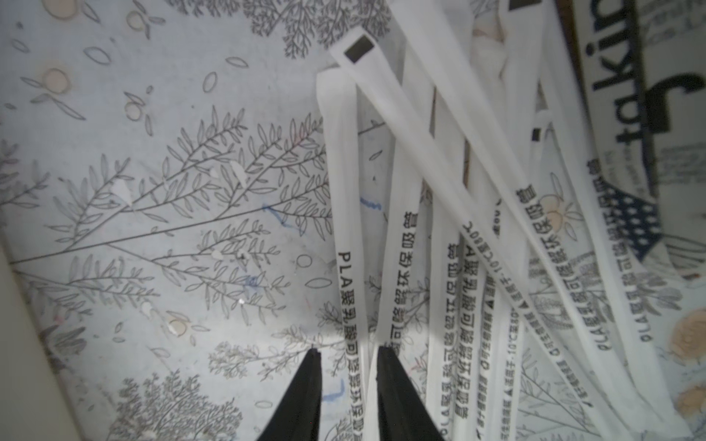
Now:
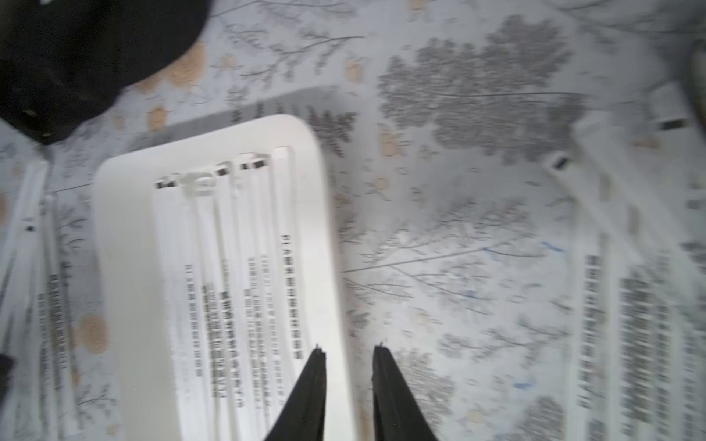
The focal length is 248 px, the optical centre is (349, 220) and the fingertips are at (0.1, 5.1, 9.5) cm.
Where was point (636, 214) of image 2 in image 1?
[468, 147]
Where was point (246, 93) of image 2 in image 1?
out of view
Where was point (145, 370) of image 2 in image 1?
out of view
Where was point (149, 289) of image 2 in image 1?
out of view
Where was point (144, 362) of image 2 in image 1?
out of view
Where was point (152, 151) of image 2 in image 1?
out of view
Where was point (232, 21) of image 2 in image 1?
out of view
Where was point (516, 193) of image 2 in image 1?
[308, 108]
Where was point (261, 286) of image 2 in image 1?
out of view
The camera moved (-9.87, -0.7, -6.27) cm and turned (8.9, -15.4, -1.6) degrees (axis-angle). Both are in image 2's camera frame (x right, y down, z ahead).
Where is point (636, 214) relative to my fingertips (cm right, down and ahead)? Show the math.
In image 1: (468, 147)
Lens distortion: small
Corrected for the turn = (468, 147) rotated by (-8.9, 15.4, 1.6) degrees = (560, 183)
Shift in x = 560 - 636 = -76 px
Pixels from centre = 560 - 349 = 211 px
Depth = (focal length · move right - pixels from centre · move ahead) / shift = (248 · (-9.87) - 211 · (-6.27)) / (-76) = (-2447.76 - (-1322.97)) / (-76) = -1124.79 / (-76) = 14.8 cm
Right of the camera = (x - centre x) · depth / focal length = (636 - 349) · 14.8 / 248 = 17.1 cm
Down from the camera = (y - centre y) · depth / focal length = (214 - 220) · 14.8 / 248 = -0.4 cm
Offset = (right, down, depth) - fingertips = (17.1, -0.4, 14.8) - (0.1, 5.1, 9.5) = (17.0, -5.5, 5.3) cm
Between the fingers? no
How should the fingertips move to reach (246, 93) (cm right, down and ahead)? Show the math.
In image 1: out of view, so can't triangulate
Estimated depth ≈ 20.3 cm
Right of the camera ≈ -8.4 cm
Down from the camera ≈ -9.7 cm
Offset = (right, down, depth) - fingertips = (-8.4, -9.7, 20.3) - (0.1, 5.1, 9.5) = (-8.5, -14.8, 10.8) cm
Between the fingers? no
